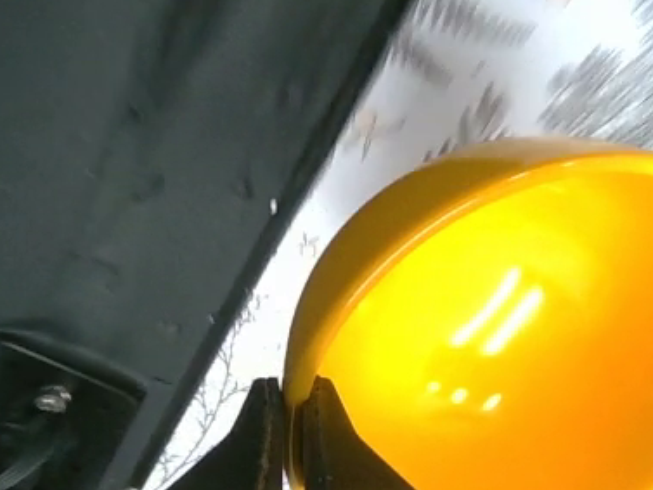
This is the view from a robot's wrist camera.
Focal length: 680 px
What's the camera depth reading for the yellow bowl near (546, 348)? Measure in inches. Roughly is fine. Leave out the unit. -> 7
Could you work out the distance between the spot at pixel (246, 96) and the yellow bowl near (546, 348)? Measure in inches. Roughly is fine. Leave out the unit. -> 5
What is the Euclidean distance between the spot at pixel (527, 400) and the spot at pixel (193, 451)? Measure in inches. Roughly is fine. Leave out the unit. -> 7
